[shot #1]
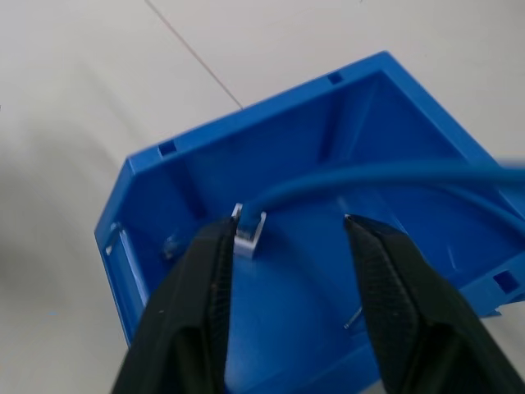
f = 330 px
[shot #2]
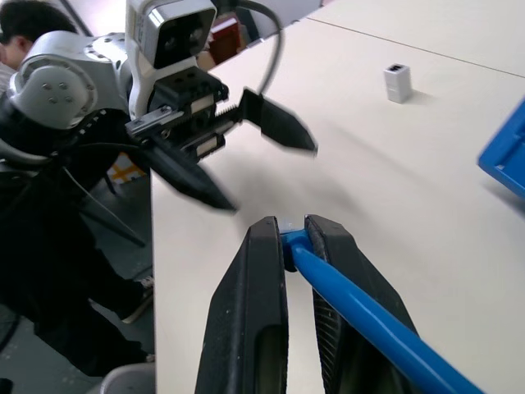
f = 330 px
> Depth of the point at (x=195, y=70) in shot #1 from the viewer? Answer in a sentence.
Along the camera's viewing axis, the point at (x=195, y=70) in shot #1 is 28.9 cm out.
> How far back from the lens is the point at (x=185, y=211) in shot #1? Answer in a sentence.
The point at (x=185, y=211) in shot #1 is at a depth of 18.5 cm.
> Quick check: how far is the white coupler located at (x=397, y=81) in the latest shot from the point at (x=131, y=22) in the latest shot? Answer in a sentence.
Taking depth into account, the white coupler located at (x=397, y=81) in the latest shot and the point at (x=131, y=22) in the latest shot are 25.5 cm apart.
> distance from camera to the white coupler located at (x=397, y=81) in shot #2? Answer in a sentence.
Along the camera's viewing axis, the white coupler located at (x=397, y=81) in shot #2 is 32.2 cm out.
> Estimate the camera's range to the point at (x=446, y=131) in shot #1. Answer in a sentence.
The z-distance from the camera to the point at (x=446, y=131) in shot #1 is 14.7 cm.
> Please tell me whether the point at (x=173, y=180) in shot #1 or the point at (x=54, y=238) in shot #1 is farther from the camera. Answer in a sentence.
Looking at the point at (x=173, y=180) in shot #1 and the point at (x=54, y=238) in shot #1, the one further back is the point at (x=54, y=238) in shot #1.
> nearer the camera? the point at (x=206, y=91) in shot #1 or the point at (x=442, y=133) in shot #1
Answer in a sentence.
For the point at (x=206, y=91) in shot #1 versus the point at (x=442, y=133) in shot #1, closer to the camera is the point at (x=442, y=133) in shot #1.
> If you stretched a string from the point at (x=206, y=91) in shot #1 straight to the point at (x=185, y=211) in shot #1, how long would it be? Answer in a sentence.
Measured point to point, the point at (x=206, y=91) in shot #1 and the point at (x=185, y=211) in shot #1 are 13.6 cm apart.
